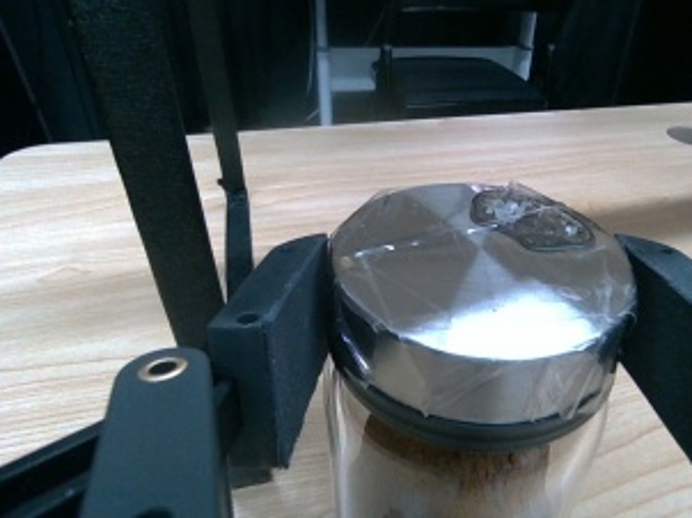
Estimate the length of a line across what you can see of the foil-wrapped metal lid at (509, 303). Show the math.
Actual span ≈ 4.8 cm
Endpoints: (340, 303), (633, 303)
Apparent span = 633 - 340 = 293 px
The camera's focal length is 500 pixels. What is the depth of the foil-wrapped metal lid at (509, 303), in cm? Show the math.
Distance from the camera = focal length * actual span / apparent span = 500 * 4.8 / 293 = 8.2 cm
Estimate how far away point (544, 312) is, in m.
0.078
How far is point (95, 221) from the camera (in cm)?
34.4
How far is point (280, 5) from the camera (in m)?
1.818
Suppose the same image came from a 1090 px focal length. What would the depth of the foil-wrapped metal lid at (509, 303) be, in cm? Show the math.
Distance from the camera = focal length * actual span / apparent span = 1090 * 4.8 / 293 = 17.9 cm
